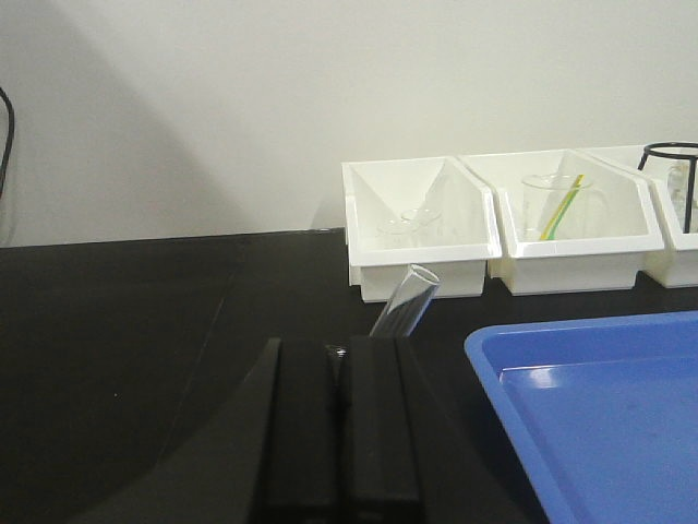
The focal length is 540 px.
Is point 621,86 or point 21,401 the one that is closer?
point 21,401

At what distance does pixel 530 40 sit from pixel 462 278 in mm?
382

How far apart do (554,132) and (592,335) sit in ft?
1.388

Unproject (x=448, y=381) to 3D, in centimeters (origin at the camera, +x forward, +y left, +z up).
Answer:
(43.8, -9.1, -11.5)

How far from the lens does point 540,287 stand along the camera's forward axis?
564mm

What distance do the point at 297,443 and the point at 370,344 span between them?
2.8 cm

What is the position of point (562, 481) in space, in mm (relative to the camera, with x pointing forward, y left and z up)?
(334, -139, -149)

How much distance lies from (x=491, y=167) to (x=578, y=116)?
0.163 metres

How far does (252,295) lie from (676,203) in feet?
1.604

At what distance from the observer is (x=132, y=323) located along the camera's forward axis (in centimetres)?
57.0

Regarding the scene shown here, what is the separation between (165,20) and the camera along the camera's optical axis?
72.5 centimetres

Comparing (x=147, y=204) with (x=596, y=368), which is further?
(x=147, y=204)

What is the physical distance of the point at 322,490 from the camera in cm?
7.4

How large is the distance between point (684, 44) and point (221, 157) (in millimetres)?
664

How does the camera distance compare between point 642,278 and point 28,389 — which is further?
point 642,278

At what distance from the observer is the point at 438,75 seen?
2.463 feet

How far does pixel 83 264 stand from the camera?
74.1 centimetres

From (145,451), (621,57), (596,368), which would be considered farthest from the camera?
(621,57)

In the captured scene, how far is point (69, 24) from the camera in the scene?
0.723 m

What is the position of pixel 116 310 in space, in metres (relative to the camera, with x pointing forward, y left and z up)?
(0.601, 0.246, -0.079)

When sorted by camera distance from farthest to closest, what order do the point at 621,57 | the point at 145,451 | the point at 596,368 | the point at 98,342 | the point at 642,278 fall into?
the point at 621,57 → the point at 642,278 → the point at 98,342 → the point at 596,368 → the point at 145,451

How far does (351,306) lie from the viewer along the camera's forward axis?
0.573 metres

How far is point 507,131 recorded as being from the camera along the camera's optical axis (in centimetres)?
77.7
